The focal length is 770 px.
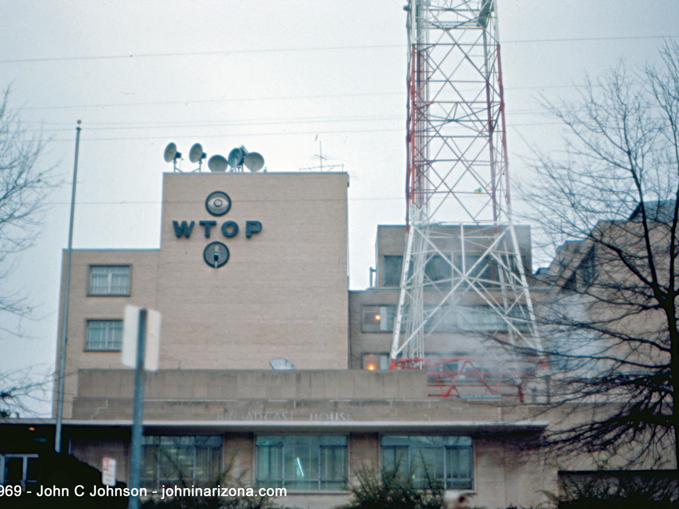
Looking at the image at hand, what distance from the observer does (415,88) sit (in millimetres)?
37118

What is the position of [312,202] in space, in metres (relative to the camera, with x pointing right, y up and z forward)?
(-1.63, 3.07, 45.67)

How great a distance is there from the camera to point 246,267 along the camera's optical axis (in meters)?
44.6

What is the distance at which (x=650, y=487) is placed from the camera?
16408mm

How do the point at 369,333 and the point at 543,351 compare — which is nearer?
the point at 543,351

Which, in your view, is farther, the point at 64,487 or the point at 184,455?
the point at 184,455

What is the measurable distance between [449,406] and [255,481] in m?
7.32

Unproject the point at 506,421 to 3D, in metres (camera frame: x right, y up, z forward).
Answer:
(5.11, -5.13, 23.76)

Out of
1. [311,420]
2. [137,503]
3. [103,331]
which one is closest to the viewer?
[137,503]

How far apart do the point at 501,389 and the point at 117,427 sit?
18.4m

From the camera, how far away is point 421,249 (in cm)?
3794

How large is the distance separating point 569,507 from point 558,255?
6.34 metres

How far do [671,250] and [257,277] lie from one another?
32556 millimetres

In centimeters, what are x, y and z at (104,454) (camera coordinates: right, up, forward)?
(-849, -724, 2772)

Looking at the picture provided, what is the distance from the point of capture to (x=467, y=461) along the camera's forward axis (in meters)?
27.6

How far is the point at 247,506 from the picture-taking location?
19360mm

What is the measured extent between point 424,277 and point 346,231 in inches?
213

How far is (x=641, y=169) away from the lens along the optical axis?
15007 mm

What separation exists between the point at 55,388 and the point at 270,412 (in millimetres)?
7559

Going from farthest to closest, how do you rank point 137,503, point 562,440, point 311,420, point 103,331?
point 103,331 > point 311,420 > point 562,440 > point 137,503

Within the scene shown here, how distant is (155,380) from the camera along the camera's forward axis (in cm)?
2864

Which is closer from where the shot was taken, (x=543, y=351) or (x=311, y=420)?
(x=543, y=351)

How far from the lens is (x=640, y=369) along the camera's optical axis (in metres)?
18.6
